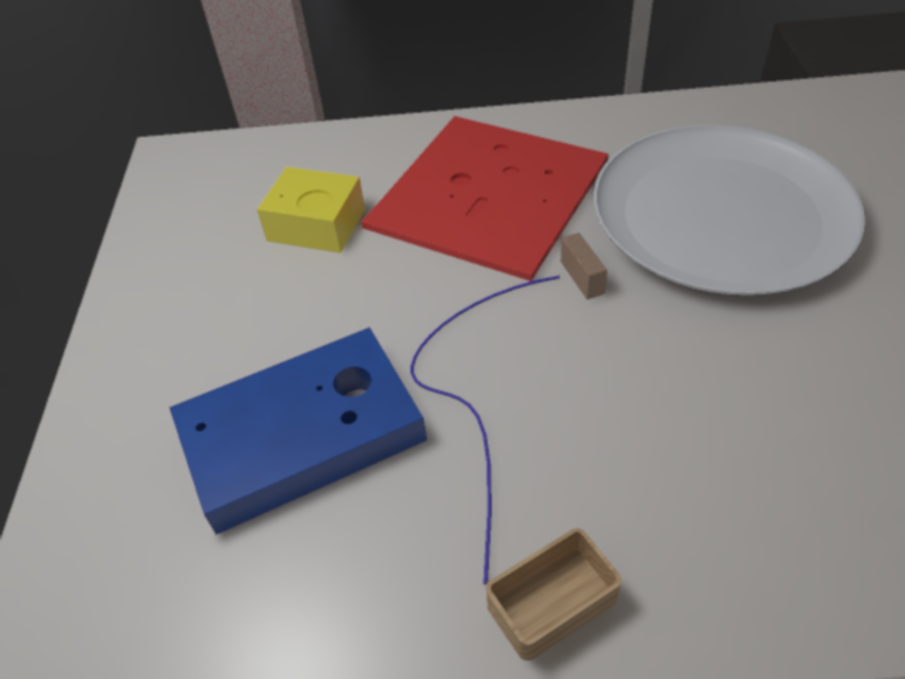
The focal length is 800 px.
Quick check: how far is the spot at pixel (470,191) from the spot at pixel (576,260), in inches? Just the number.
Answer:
6.8
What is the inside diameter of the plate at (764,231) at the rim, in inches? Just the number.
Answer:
10.3
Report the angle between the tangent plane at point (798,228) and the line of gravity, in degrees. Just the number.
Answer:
90
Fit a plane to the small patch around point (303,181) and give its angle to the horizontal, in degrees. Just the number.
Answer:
0
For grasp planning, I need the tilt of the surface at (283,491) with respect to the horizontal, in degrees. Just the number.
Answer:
90
